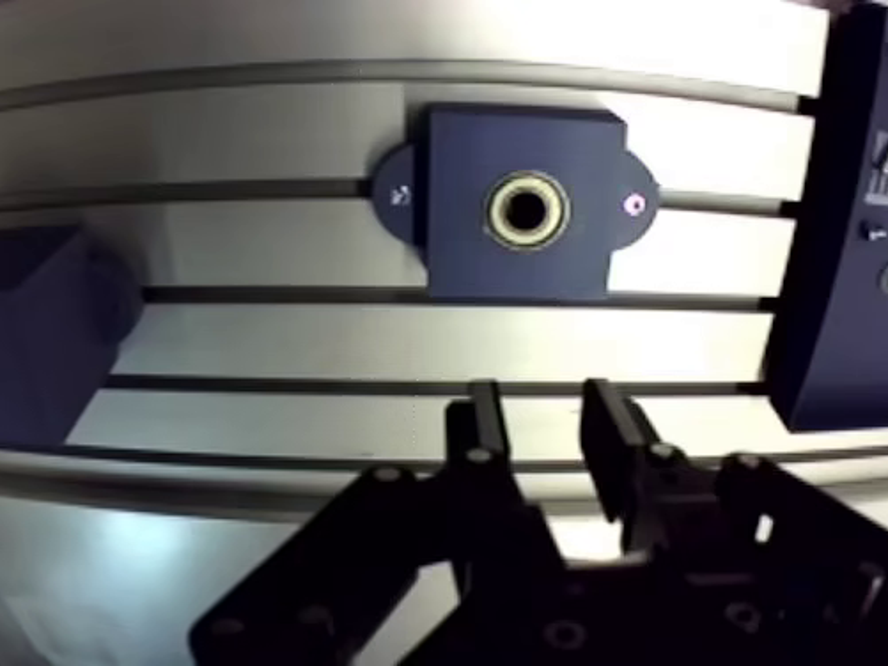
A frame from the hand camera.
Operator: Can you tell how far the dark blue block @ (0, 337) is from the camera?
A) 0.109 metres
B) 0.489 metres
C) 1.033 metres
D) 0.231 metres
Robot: D
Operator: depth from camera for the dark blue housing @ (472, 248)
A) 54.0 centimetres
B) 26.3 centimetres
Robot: B
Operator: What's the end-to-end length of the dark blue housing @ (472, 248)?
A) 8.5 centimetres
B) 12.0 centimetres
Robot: B
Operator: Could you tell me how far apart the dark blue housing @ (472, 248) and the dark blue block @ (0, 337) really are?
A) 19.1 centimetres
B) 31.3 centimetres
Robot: A
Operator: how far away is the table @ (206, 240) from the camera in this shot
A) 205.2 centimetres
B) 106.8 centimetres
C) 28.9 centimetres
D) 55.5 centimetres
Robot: C
